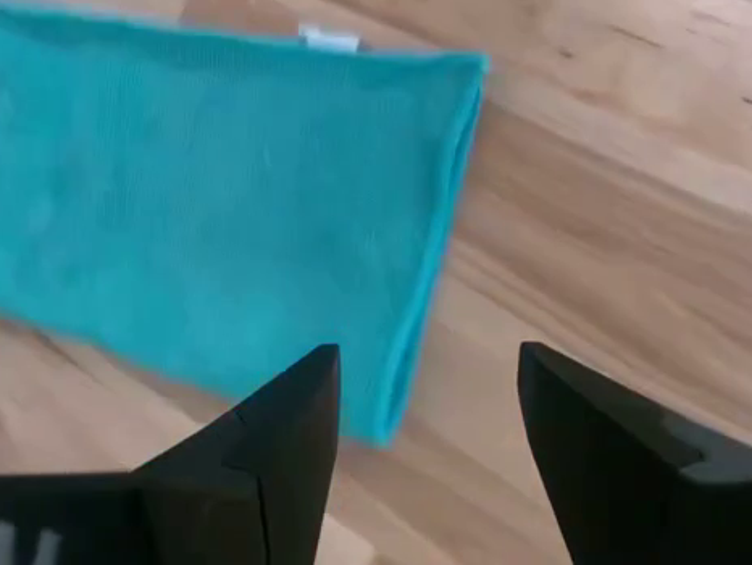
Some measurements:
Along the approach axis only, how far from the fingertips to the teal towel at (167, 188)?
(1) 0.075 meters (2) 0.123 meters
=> (2) 0.123 meters
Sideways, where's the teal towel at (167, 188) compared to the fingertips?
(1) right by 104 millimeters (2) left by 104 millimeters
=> (2) left by 104 millimeters
